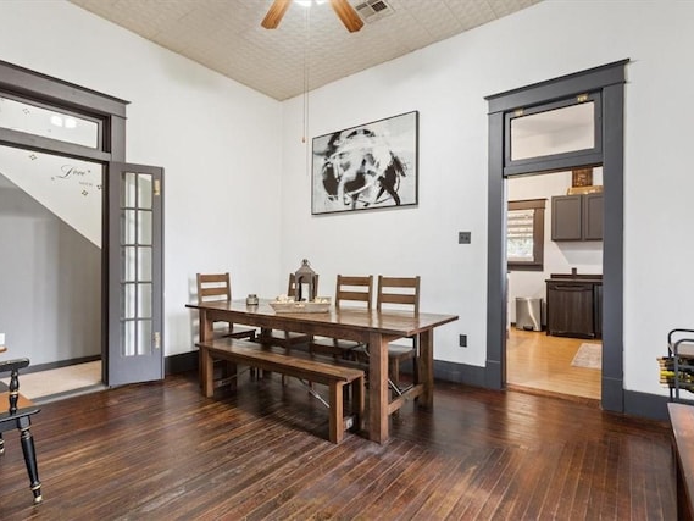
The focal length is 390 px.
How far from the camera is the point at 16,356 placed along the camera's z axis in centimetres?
411

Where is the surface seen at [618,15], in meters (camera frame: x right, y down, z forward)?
(2.14, -1.93, 3.11)

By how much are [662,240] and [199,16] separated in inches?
171

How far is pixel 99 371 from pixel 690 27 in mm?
6073

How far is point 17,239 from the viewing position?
4.21 meters

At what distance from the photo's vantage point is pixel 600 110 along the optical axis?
3.22 metres

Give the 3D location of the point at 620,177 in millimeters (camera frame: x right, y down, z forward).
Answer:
(2141, -650, 3096)

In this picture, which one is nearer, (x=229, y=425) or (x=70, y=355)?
(x=229, y=425)

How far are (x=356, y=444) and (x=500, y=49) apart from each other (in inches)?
143

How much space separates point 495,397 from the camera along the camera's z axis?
3.46 metres

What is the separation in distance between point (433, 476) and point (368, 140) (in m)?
3.55

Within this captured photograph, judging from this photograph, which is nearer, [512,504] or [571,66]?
[512,504]

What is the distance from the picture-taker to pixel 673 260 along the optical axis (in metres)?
2.89

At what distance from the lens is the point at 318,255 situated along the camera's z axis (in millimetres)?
5060

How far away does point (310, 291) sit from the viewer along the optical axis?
10.9ft

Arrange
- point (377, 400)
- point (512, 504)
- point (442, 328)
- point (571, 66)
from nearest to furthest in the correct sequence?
point (512, 504)
point (377, 400)
point (571, 66)
point (442, 328)

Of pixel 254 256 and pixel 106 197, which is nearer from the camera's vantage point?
pixel 106 197

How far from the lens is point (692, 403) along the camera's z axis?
2801 mm

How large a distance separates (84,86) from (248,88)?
77.4 inches

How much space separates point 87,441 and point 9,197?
3106 mm

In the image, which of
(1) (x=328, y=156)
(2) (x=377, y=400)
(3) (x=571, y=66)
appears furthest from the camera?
(1) (x=328, y=156)

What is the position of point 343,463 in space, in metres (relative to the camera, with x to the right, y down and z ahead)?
(-0.02, 1.19, 2.30)

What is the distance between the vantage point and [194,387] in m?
3.70
